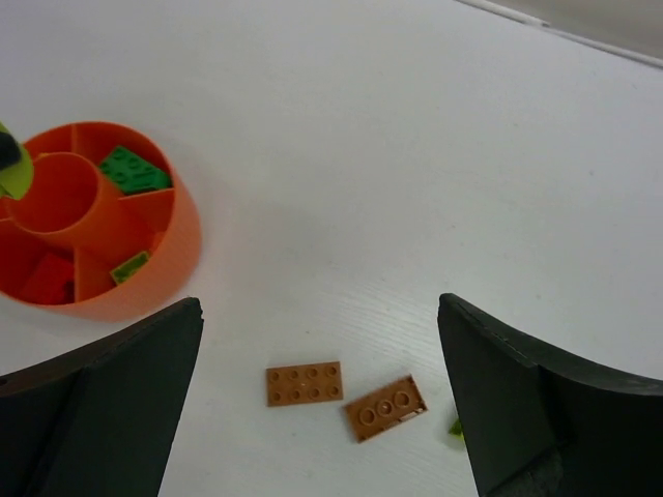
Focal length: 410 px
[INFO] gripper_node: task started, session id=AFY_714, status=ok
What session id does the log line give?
The session id is AFY_714.
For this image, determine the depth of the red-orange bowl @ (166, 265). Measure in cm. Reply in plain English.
The camera is 30.4 cm from the red-orange bowl @ (166, 265).
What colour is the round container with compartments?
Orange-red
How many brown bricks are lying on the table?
There are two brown bricks on the table.
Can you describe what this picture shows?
A gripper's two dark fingers reach over a pale table with toy building bricks on it and a round divided container holding more bricks.
